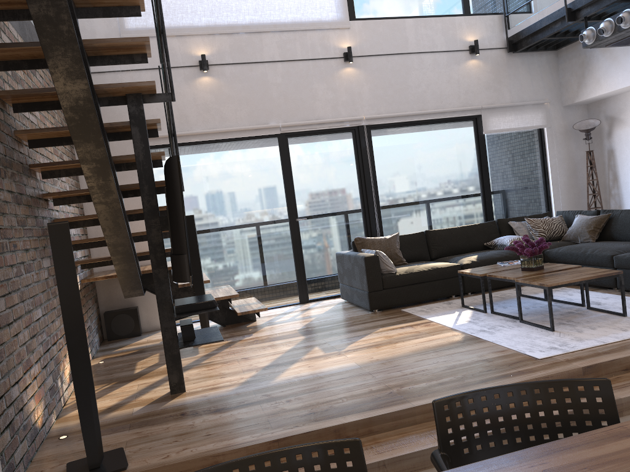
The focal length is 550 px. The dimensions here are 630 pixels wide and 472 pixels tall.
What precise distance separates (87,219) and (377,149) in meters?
3.65

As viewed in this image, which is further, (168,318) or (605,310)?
(605,310)

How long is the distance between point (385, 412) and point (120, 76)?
4.70m

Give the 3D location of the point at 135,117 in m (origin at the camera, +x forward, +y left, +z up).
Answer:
(3.55, 1.17, 0.82)

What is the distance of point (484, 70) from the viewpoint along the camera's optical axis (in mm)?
7049

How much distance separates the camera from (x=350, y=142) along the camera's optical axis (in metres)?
6.70

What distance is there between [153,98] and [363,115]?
3509 millimetres

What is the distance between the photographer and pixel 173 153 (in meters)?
4.57

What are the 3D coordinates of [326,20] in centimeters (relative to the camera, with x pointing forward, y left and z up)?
(648, -14, 266)

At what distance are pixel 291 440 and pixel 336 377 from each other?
0.89 m

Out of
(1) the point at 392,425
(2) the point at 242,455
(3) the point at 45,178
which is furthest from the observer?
(3) the point at 45,178

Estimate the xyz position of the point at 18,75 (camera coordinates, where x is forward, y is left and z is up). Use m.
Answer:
(3.80, 2.06, 1.18)

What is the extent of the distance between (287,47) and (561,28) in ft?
10.4

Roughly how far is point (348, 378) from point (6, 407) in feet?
6.29

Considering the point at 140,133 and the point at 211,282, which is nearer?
the point at 140,133

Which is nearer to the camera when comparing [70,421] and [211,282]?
[70,421]

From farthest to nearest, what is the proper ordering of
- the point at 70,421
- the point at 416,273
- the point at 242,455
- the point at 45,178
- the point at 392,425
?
1. the point at 416,273
2. the point at 45,178
3. the point at 70,421
4. the point at 392,425
5. the point at 242,455

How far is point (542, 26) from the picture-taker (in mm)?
6473

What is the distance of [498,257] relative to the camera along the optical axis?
5824mm

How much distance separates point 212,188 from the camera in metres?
6.27

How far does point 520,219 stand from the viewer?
6.71 meters

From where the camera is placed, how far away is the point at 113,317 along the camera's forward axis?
5.79 meters

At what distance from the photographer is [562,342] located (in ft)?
12.0
